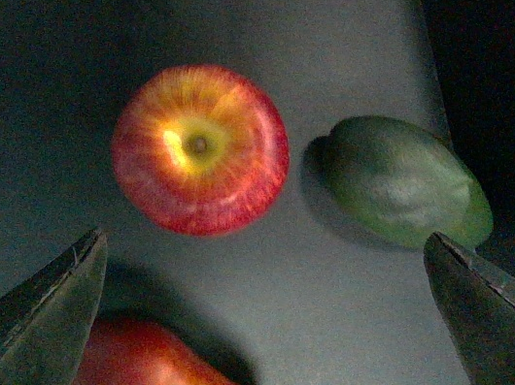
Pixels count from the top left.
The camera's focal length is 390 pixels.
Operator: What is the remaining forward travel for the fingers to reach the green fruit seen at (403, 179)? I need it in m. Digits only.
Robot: 0.074
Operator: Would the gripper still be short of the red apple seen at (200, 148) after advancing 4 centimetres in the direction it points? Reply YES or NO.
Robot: YES
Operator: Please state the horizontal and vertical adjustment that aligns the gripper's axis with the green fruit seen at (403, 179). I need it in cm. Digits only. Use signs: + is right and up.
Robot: (7.1, -2.9)
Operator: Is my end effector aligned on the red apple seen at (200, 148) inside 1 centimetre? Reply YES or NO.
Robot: NO
